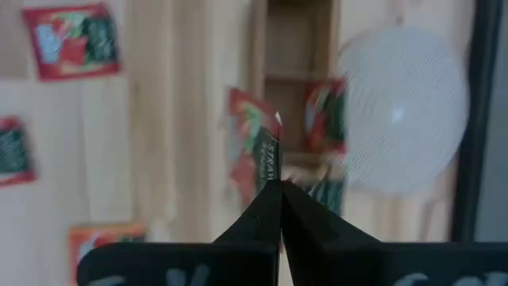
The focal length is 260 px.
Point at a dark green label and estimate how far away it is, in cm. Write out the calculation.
Location: (14, 162)
Edge pixels: (14, 129), (14, 172)
Span in the image = 172 - 129 = 43 px
Real span ≈ 4.1 cm
Depth = focal length · real span / span in the image = 260 · 4.1 / 43 = 24.8 cm
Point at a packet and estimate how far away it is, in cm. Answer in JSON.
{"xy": [73, 32], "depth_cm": 24.0}
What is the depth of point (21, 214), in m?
0.255
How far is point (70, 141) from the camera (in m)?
0.254
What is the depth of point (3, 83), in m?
0.239
